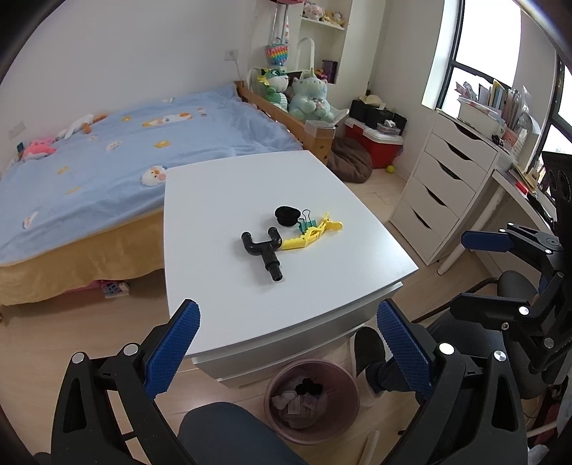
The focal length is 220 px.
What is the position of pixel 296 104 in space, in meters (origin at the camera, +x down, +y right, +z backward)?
(-0.807, 0.043, -1.106)

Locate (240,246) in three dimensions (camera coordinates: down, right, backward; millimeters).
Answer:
(5, -65, -290)

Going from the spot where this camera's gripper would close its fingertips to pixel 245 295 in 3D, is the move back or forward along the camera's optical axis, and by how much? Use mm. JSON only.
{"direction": "forward", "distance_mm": 112}

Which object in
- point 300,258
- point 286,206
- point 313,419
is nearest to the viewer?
point 300,258

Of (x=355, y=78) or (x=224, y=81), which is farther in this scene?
(x=355, y=78)

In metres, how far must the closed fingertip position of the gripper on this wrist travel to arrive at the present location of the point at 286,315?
0.111

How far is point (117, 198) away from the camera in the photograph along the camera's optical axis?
16.79 inches

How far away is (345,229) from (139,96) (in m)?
1.561

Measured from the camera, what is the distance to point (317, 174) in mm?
443

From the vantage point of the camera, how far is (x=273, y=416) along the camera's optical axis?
0.449m

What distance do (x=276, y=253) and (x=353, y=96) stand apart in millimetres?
1744

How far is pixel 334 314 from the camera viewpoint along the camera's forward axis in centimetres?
28.2

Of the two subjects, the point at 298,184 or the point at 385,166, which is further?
the point at 385,166

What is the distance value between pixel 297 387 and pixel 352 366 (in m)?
0.212

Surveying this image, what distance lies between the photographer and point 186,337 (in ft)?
0.294

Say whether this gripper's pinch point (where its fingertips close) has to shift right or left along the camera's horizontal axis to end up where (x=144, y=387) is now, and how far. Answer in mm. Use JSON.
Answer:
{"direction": "left", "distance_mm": 51}

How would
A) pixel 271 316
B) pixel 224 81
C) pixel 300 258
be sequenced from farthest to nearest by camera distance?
pixel 224 81, pixel 300 258, pixel 271 316

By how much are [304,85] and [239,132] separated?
69.4 cm

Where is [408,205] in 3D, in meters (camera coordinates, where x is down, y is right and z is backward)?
(-0.191, 0.618, -1.012)

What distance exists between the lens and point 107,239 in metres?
0.443

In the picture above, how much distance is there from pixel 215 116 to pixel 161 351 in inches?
44.10

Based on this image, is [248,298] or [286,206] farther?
[286,206]

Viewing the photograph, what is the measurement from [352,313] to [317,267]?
0.097 meters

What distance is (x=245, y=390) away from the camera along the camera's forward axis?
21.35 inches

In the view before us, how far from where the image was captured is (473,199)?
25.78 inches

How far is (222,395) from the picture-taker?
0.521 meters

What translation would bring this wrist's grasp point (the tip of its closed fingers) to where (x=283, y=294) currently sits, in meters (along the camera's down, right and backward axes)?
(0.025, -0.006, -0.119)
